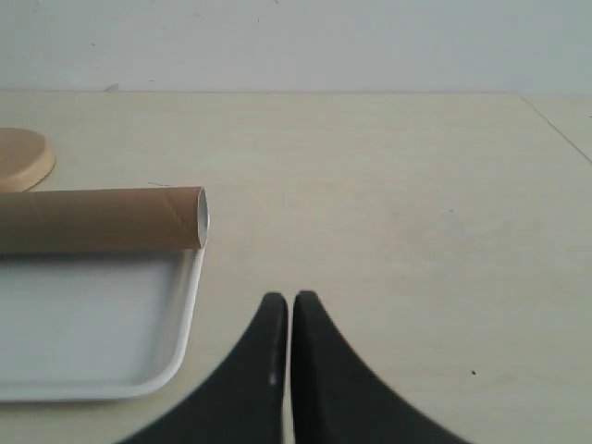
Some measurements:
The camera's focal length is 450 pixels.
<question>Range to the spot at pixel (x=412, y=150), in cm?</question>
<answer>54.0</answer>
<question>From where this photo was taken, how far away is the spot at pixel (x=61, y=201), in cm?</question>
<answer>34.7</answer>
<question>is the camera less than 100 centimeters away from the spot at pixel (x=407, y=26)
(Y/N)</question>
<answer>Y</answer>
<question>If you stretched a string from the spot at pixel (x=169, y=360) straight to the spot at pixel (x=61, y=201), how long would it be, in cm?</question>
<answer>14.7</answer>
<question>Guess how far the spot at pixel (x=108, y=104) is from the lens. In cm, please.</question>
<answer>62.4</answer>
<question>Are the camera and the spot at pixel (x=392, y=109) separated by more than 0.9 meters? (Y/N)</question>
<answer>N</answer>
